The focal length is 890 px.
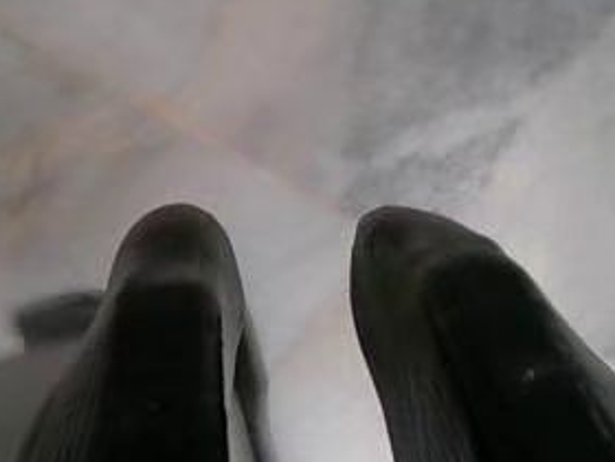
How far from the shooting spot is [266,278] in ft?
2.038

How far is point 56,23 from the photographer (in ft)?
1.993

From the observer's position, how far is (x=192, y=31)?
61.6 centimetres

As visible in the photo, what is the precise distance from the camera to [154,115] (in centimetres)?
61.4

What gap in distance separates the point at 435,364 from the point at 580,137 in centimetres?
60.0

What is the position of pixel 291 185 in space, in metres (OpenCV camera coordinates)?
(-0.013, -0.031, 0.622)

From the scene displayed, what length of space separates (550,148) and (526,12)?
0.097m

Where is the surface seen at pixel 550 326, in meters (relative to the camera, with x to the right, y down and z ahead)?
(0.019, 0.008, 0.073)

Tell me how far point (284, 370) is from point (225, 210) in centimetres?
11.9

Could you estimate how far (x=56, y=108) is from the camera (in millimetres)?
608

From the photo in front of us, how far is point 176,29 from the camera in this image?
0.615m

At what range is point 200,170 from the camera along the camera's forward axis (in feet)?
2.024

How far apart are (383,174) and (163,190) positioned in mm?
154

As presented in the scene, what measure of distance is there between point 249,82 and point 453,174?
0.514 feet

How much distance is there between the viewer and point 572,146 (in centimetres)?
64.0

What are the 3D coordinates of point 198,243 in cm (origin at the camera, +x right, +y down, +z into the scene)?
(-1.1, 0.1, 8.8)

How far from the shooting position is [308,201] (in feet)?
2.044
